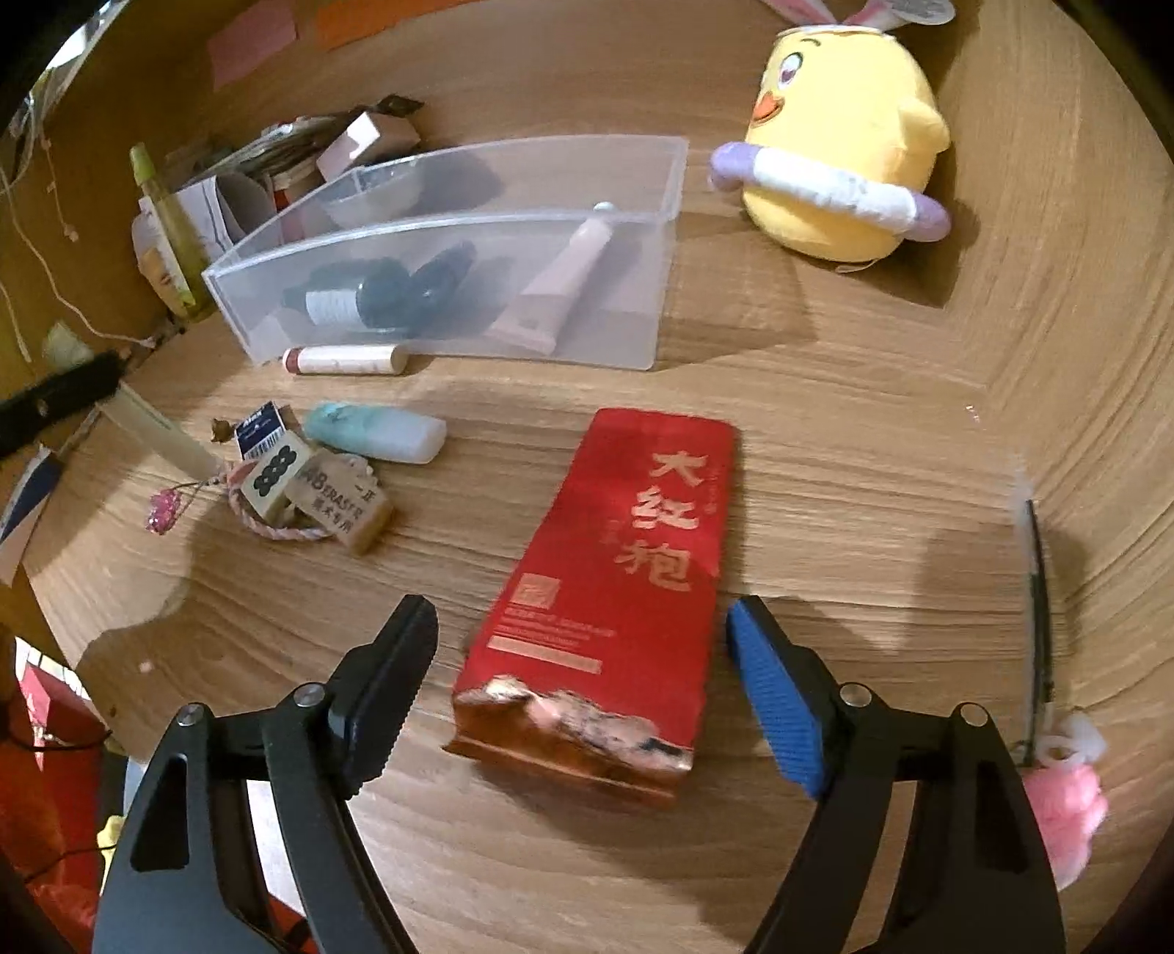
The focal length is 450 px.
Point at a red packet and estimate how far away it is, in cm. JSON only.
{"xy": [624, 580], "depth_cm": 11.2}
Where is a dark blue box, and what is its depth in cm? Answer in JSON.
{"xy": [263, 430], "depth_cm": 18.5}
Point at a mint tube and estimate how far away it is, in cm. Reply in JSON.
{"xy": [375, 434], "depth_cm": 16.3}
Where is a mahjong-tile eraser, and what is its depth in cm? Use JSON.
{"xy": [274, 470], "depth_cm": 15.1}
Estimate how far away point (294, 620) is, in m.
0.132
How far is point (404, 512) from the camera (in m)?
0.156
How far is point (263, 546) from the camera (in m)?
0.152
